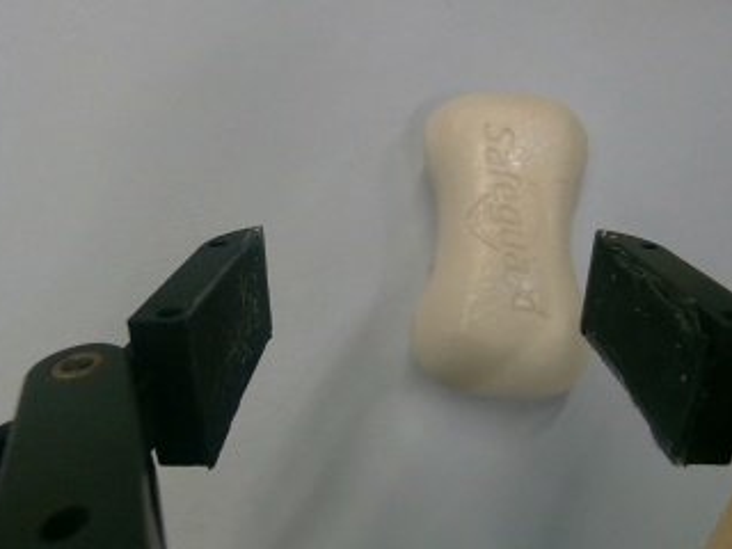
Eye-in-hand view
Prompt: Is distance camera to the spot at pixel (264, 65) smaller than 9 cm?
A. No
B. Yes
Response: A

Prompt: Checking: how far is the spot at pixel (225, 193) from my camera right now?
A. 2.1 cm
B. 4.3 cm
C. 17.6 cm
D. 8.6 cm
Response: C

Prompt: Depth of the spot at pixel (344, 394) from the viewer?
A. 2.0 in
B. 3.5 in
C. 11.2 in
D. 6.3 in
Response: D

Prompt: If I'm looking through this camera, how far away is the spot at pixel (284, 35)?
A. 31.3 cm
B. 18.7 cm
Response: B

